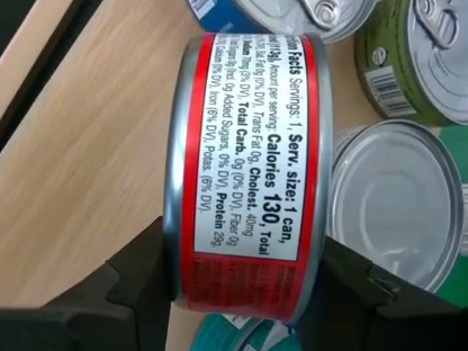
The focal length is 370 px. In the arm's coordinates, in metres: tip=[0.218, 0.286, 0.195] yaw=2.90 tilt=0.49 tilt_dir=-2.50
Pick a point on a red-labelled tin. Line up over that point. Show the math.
Red-labelled tin: at (249, 171)
Spot straight below the gripper: (182, 215)
Gap right in the picture ≈ -0.011 m, ignoring height (the point only appears right of the landing spot because of the viewpoint)
Gap up in the picture ≈ 0.018 m
Picture right, in the arm's axes = (cos(yaw), sin(yaw)) = (cos(2.90), sin(2.90)) = (-0.971, 0.239)
Picture up, in the arm's axes = (-sin(yaw), cos(yaw)) = (-0.239, -0.971)
Move = gap right · picture right + gap up · picture up = -0.011 · (-0.971, 0.239) + 0.018 · (-0.239, -0.971) = (0.006, -0.020) m
Target = tip + move = (0.218, 0.286) + (0.006, -0.020) = (0.224, 0.266) m
Length of the move = √(0.006² + (-0.020)²) = 0.021 m
Lined up to begin with (within 0.02 m)? 0.021 ≥ 0.02, so no
